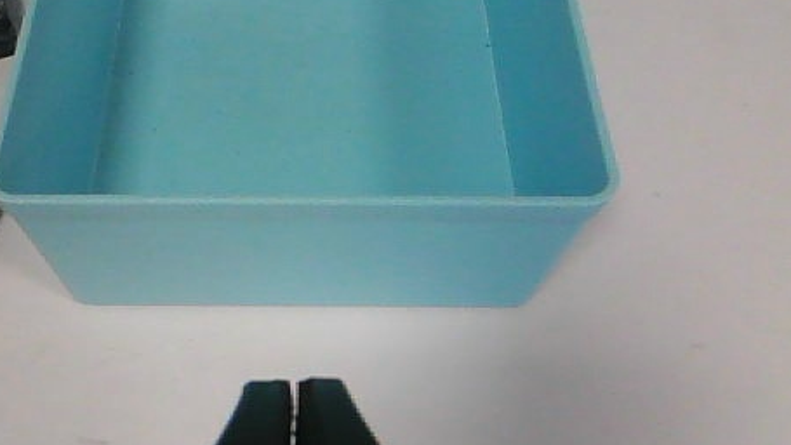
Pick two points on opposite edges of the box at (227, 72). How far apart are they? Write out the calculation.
Physical span: about 23.6 cm
Opposite edges: (16, 72), (590, 72)
Span in pixels = 590 - 16 = 574 px
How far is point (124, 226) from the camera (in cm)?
33.4
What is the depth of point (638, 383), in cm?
38.7
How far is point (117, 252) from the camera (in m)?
0.355
